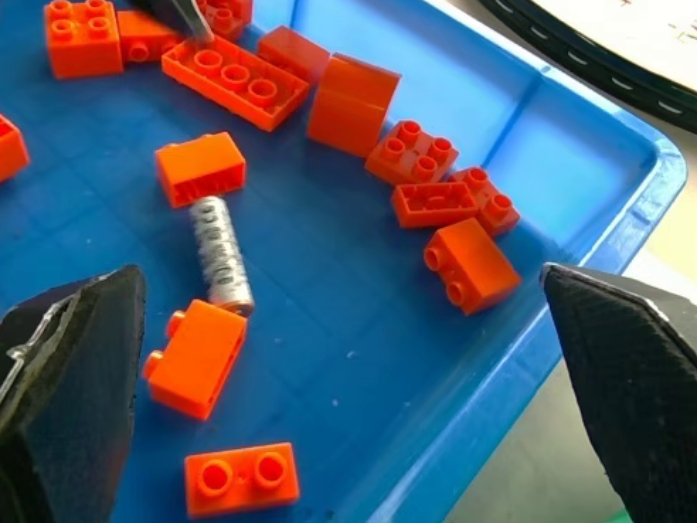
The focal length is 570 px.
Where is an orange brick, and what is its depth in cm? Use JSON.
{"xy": [187, 374], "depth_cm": 16.2}
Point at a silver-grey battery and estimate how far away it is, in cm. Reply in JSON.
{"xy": [218, 247], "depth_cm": 19.4}
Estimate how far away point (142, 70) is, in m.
0.259
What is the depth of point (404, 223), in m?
0.218
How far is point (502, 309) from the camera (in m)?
0.205
